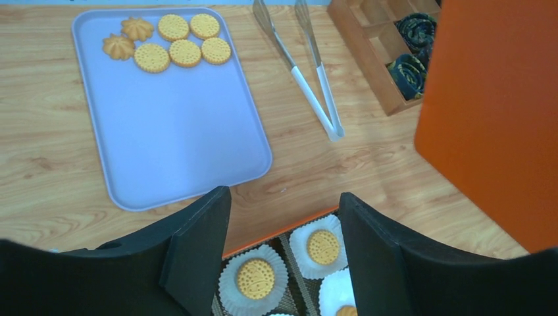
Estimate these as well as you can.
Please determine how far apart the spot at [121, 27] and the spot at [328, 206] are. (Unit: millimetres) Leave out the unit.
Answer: 418
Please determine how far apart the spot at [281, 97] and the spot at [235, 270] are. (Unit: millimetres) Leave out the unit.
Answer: 282
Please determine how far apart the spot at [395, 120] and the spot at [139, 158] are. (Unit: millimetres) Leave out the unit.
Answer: 452
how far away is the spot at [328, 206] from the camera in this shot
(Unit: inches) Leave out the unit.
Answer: 17.6
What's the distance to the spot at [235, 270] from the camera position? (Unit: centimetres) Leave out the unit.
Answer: 36.5
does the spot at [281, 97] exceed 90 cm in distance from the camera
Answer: No.
